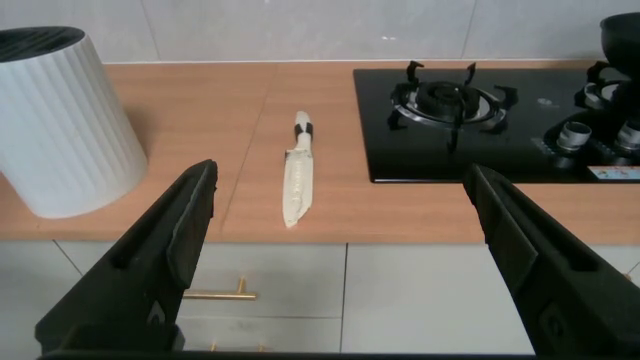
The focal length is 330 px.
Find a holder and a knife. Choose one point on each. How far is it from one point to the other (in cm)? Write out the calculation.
Holder: at (63, 120), depth ≈ 36.1 cm
Knife: at (297, 168), depth ≈ 46.5 cm
Difference in the image plane ≈ 26.0 cm
Depth difference = 46.5 - 36.1 = 10.4 cm
Distance = sqrt(difference in the image plane^2 + depth difference^2) = sqrt(26.0^2 + 10.4^2) = 28.0 cm
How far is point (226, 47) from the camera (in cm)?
85.4
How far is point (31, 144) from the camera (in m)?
0.36
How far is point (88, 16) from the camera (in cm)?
80.6
